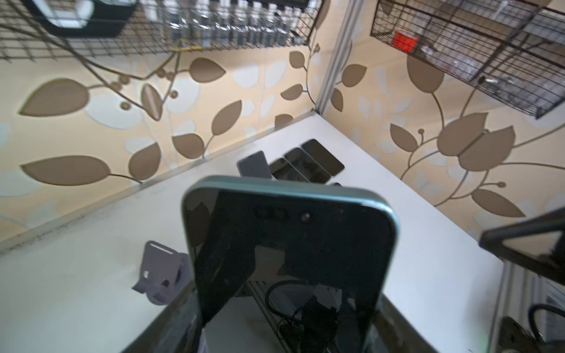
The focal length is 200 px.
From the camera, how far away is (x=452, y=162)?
0.59 meters

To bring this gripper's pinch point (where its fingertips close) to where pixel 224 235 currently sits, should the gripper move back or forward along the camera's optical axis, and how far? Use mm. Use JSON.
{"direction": "back", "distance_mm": 26}

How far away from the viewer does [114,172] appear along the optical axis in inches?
16.99

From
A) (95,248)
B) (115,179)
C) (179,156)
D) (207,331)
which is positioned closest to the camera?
(207,331)

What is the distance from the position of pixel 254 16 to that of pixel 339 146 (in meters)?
0.51

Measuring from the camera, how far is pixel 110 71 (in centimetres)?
32.3

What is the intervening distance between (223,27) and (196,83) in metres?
0.22

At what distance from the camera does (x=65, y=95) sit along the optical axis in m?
0.30

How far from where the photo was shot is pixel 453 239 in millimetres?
541

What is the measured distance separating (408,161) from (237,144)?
1.904 ft

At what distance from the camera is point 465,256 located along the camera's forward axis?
517 mm

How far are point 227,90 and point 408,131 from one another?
0.57m

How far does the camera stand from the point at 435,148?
60.5cm

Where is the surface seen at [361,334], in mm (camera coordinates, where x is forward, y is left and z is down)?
(74, -30, 56)

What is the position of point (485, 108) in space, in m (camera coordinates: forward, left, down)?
(0.493, -0.509, -0.158)

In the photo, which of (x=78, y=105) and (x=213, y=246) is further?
(x=78, y=105)

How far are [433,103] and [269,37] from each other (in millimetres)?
531

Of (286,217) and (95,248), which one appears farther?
(95,248)

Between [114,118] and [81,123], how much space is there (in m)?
0.05

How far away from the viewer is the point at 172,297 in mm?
350

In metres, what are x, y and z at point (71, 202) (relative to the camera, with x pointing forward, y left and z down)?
(0.408, 0.439, 0.052)

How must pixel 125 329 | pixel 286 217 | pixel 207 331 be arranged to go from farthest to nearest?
pixel 125 329, pixel 207 331, pixel 286 217

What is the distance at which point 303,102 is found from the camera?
2.466ft

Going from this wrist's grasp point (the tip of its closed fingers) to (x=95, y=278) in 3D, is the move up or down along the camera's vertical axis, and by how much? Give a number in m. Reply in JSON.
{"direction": "down", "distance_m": 0.119}

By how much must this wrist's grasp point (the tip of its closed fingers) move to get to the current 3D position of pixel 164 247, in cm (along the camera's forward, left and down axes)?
(19.4, 17.2, 4.8)

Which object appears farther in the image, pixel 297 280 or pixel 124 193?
pixel 124 193

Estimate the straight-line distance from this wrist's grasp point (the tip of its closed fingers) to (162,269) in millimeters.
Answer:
285
